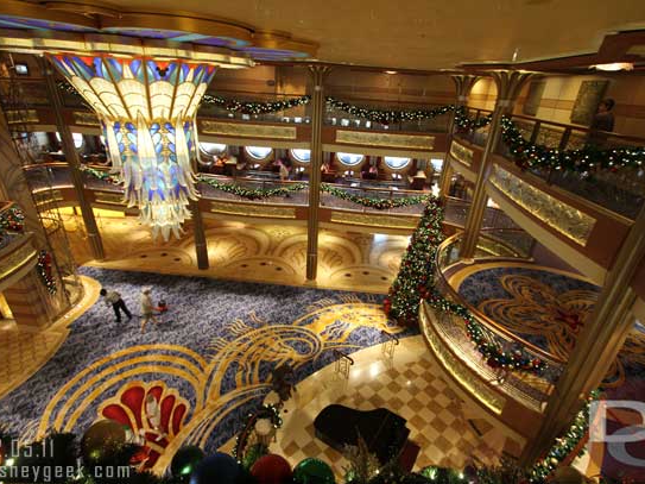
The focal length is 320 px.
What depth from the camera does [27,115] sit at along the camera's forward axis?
1000cm

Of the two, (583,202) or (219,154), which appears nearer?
(583,202)

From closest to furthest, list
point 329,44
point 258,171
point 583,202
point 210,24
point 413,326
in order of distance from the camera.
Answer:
1. point 210,24
2. point 329,44
3. point 583,202
4. point 413,326
5. point 258,171

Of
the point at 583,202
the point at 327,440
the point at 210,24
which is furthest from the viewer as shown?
the point at 327,440

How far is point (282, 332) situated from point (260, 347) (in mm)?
877

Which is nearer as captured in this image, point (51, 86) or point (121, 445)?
point (121, 445)

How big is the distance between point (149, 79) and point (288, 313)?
9315 millimetres

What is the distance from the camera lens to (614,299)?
400 centimetres

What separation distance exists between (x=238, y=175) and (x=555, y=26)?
14.0 meters

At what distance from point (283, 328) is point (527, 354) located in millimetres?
7004

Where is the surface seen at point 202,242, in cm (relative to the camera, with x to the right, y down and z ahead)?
(-469, 0, 1288)

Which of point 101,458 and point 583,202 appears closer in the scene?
point 101,458

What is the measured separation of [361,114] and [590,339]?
838 cm

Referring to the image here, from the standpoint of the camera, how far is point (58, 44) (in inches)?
86.0

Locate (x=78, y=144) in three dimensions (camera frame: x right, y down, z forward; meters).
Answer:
(-10.80, -4.33, 14.77)

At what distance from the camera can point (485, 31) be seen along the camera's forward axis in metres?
2.32

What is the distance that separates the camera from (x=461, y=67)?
20.8ft

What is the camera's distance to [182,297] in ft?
37.9

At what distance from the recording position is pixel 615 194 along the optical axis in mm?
4256

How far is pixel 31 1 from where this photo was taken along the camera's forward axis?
1.79m

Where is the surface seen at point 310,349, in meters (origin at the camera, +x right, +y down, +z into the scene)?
(-0.34, 3.18, 9.66)

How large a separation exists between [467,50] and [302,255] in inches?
462

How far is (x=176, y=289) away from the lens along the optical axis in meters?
12.0
